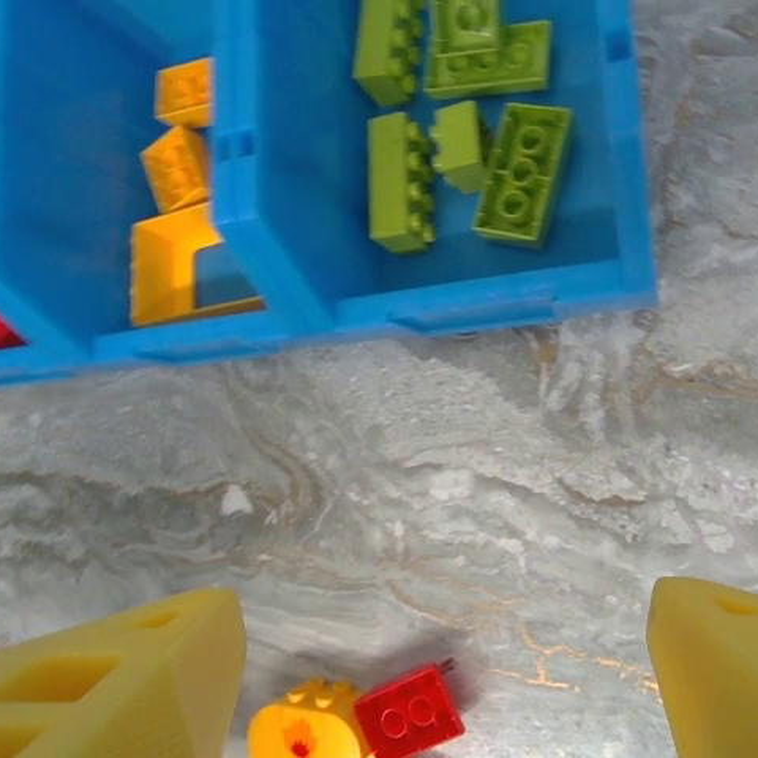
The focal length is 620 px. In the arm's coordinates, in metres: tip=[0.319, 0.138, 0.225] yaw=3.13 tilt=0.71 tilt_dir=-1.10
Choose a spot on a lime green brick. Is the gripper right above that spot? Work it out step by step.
Lime green brick: pixel (536, 133)
Where the gripper would land: (611, 525)
Offset right in the image ~ -0.019 m
Offset up in the image ~ 0.184 m
Image right, in the arm's axes = (cos(yaw), sin(yaw)) = (cos(3.13), sin(3.13)) = (-1.000, 0.012)
Image up, in the arm's axes = (-sin(yaw), cos(yaw)) = (-0.012, -1.000)
Move = offset right * image right + offset up * image up = -0.019 * (-1.000, 0.012) + 0.184 * (-0.012, -1.000) = (0.017, -0.184) m
New position = tip + move = (0.319, 0.138) + (0.017, -0.184) = (0.336, -0.046) m
Distance to move = sqrt(0.017**2 + (-0.184)**2) = 0.185 m
Lined up (within 0.02 m)? 0.185 >= 0.02, so no
